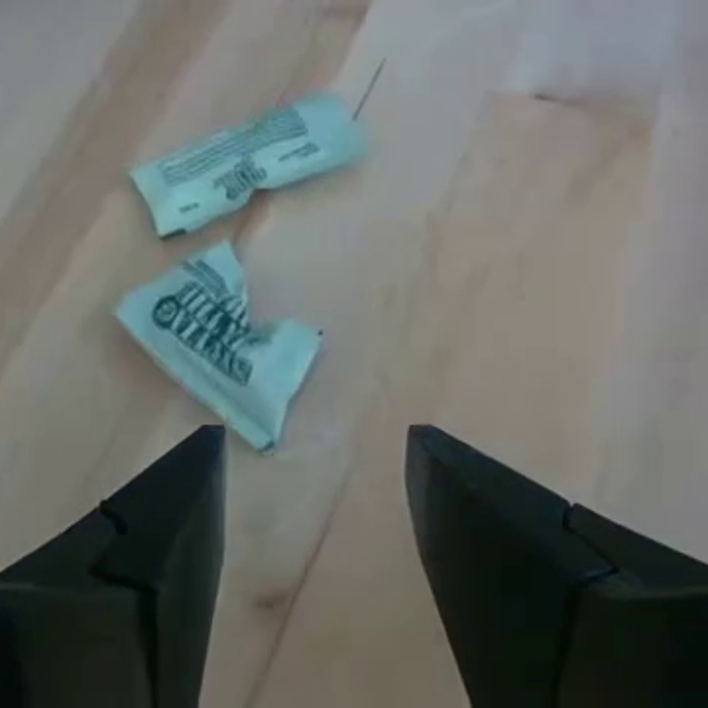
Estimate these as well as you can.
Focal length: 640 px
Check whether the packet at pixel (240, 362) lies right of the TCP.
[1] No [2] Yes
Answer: 1
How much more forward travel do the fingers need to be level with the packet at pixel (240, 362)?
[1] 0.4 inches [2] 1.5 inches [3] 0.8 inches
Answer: 2
